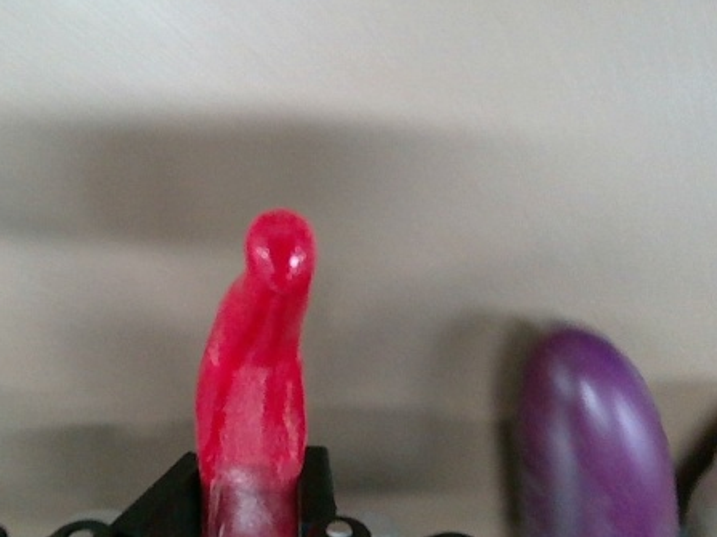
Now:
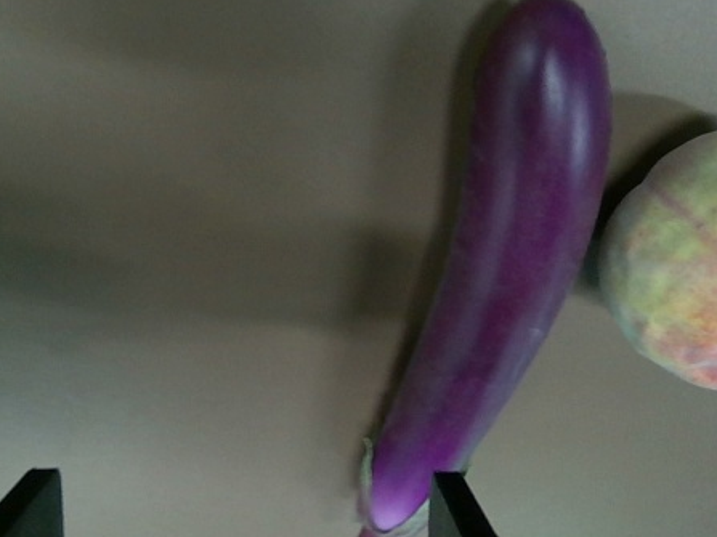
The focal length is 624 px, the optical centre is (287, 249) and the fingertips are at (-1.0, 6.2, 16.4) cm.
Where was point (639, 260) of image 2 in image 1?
out of view
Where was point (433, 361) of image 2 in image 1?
out of view
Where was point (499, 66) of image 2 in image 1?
[538, 401]
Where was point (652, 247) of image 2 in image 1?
out of view
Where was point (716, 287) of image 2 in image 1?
out of view
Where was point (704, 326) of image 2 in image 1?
out of view
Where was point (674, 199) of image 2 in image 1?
out of view
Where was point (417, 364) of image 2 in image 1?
out of view
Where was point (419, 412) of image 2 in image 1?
out of view
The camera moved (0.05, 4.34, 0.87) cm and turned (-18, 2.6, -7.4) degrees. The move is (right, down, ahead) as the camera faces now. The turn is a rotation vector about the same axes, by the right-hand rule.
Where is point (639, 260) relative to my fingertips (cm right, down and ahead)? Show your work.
Same point in image 1: out of view, so can't triangulate
Estimated depth ≈ 18.9 cm
Right of the camera = (x - centre x) · depth / focal length = (639 - 287) · 18.9 / 624 = 10.7 cm
Down from the camera = (y - centre y) · depth / focal length = (260 - 249) · 18.9 / 624 = 0.3 cm
From the fingertips = (right, down, depth) - fingertips = (10.7, 0.3, 18.9) - (-1.0, 6.2, 16.4) = (11.7, -5.9, 2.5) cm
Would the fingertips close on that exact spot? no
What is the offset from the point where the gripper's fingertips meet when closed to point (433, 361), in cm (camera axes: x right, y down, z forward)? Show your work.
Same point in image 1: out of view, so can't triangulate
Estimated depth ≈ 21.8 cm
Right of the camera = (x - centre x) · depth / focal length = (433 - 287) · 21.8 / 624 = 5.1 cm
Down from the camera = (y - centre y) · depth / focal length = (361 - 249) · 21.8 / 624 = 3.9 cm
From the fingertips = (right, down, depth) - fingertips = (5.1, 3.9, 21.8) - (-1.0, 6.2, 16.4) = (6.1, -2.3, 5.4) cm
Would the fingertips close on that exact spot? no
